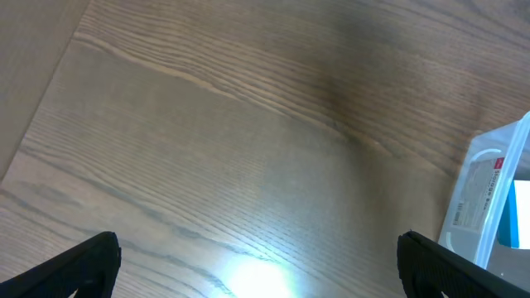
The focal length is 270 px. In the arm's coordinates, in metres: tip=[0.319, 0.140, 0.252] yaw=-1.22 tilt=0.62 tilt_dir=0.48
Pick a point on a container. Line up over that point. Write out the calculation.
Container: pixel (495, 165)
Where the gripper would land: (283, 205)
Gap right in the image ~ 0.231 m
Gap up in the image ~ 0.047 m
Image right, in the arm's axes = (cos(yaw), sin(yaw)) = (cos(-1.22), sin(-1.22)) = (0.344, -0.939)
Image up, in the arm's axes = (-sin(yaw), cos(yaw)) = (0.939, 0.344)
Move = gap right * image right + gap up * image up = 0.231 * (0.344, -0.939) + 0.047 * (0.939, 0.344) = (0.124, -0.201) m
New position = tip + move = (0.319, 0.140) + (0.124, -0.201) = (0.443, -0.061) m
Distance to move = sqrt(0.124**2 + (-0.201)**2) = 0.236 m
Lined up before moving (within 0.02 m)? 0.236 >= 0.02, so no
